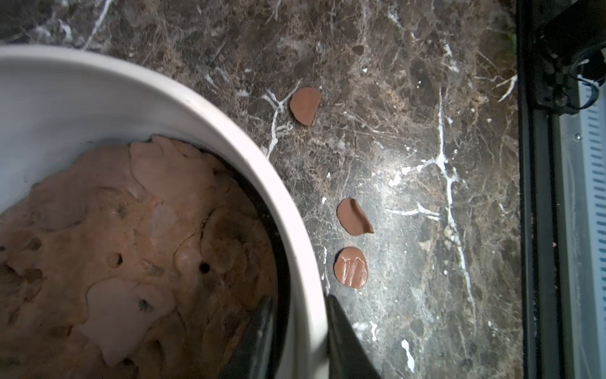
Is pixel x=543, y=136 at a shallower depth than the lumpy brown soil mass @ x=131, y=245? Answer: Nope
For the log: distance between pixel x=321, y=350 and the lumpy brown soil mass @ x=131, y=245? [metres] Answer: Approx. 0.103 metres
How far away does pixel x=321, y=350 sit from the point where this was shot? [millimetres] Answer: Approx. 74 millimetres
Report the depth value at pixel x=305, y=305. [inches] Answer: Approx. 2.8 inches
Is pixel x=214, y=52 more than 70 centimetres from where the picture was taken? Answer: Nope
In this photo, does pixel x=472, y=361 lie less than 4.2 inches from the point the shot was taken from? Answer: Nope
